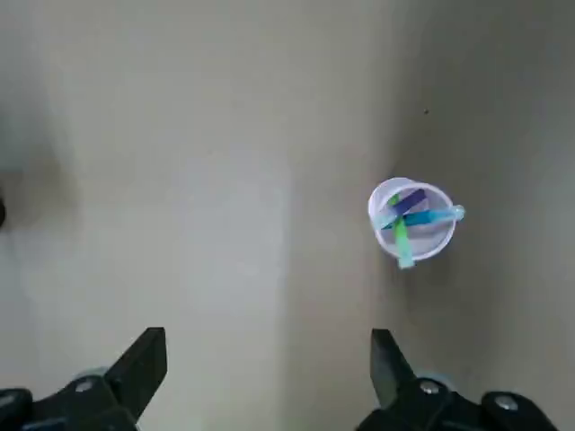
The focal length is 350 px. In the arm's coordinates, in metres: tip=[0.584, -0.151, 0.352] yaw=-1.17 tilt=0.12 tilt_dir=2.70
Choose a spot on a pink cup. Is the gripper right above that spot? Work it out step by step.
Pink cup: at (431, 241)
Where the gripper would land: (310, 204)
Error right in the picture ≈ 0.150 m
Error up in the picture ≈ -0.030 m
Picture right, in the arm's axes = (cos(yaw), sin(yaw)) = (cos(-1.17), sin(-1.17)) = (0.390, -0.921)
Picture up, in the arm's axes = (-sin(yaw), cos(yaw)) = (0.921, 0.390)
Move = error right × picture right + error up × picture up = 0.150 × (0.390, -0.921) + (-0.030) × (0.921, 0.390) = (0.031, -0.150) m
Goal = tip + move = (0.584, -0.151) + (0.031, -0.150) = (0.615, -0.301) m
Distance to move = √(0.031² + (-0.150)²) = 0.153 m
Lined up (within 0.02 m)? 0.153 ≥ 0.02, so no
